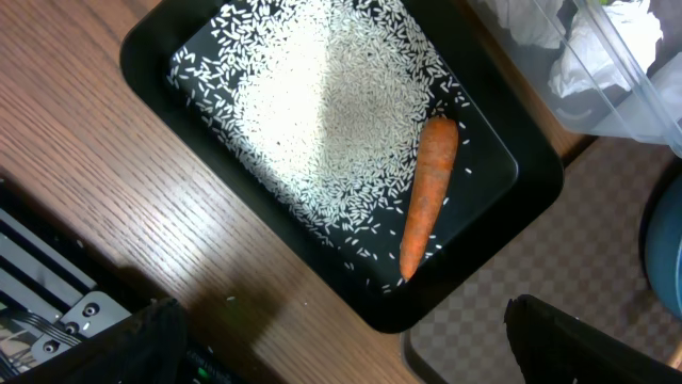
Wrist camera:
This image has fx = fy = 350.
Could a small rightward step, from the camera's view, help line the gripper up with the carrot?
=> yes
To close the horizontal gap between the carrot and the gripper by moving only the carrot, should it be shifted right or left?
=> left
